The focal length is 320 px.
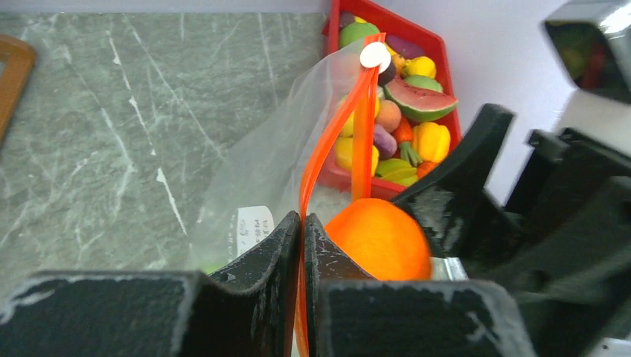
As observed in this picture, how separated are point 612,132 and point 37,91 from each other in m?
0.562

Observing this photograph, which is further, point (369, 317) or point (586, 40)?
point (586, 40)

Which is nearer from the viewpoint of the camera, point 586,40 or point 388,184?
point 586,40

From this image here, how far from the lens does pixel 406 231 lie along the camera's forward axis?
0.153 metres

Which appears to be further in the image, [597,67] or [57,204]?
[57,204]

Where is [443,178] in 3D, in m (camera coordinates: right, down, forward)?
(0.074, -0.001, 0.184)

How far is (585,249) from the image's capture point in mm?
101

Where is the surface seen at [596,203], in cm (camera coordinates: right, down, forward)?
(9.3, 0.8, 10.5)

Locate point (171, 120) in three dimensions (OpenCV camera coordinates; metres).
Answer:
(-0.210, -0.088, 0.469)

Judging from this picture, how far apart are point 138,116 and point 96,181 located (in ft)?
0.356

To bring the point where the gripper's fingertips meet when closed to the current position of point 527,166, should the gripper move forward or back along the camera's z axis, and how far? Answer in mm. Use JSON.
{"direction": "forward", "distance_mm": 27}

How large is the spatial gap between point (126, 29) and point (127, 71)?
7.9 cm

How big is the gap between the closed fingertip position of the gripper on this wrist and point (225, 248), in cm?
31.7

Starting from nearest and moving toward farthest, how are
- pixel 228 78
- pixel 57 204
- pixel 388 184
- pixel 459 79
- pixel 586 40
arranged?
1. pixel 586 40
2. pixel 57 204
3. pixel 388 184
4. pixel 228 78
5. pixel 459 79

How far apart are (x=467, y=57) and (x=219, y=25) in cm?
52.8

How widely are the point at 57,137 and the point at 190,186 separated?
0.169 meters

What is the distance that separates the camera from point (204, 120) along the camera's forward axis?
493 mm

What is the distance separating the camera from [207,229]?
17.04 inches

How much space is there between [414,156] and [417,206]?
16.94 inches

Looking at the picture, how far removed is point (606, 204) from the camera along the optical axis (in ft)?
0.333

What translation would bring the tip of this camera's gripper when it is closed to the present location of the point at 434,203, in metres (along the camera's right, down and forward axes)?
(0.077, -0.004, 0.042)

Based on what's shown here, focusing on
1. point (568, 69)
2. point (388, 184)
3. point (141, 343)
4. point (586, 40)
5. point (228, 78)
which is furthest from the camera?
point (228, 78)

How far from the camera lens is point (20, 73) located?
38.6cm

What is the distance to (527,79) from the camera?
62.4cm

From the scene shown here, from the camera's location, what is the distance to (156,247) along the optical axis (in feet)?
1.307

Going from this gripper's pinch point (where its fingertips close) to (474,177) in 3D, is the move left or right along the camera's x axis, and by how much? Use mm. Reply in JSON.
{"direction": "right", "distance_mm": 98}

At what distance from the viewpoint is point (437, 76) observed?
719mm
